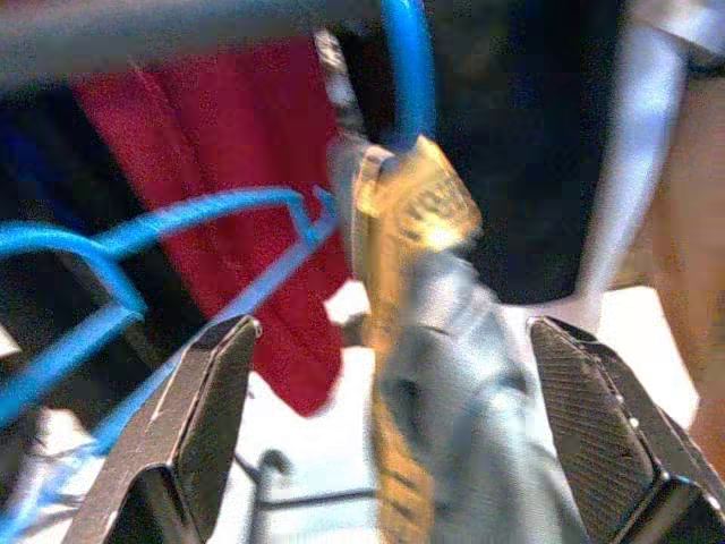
The point at (254, 489) is more remote from the camera than the point at (696, 489) by 82.1 cm.
In this photo, of the point at (187, 411) and the point at (528, 402), the one closer to the camera is the point at (187, 411).
In this image, the depth of the point at (229, 417) is roughly 8.7 cm.
Looking through the camera, the point at (244, 506) is about 88.1 cm away.
Seen from the camera, the point at (549, 334) lies at a depth of 10.4 cm.
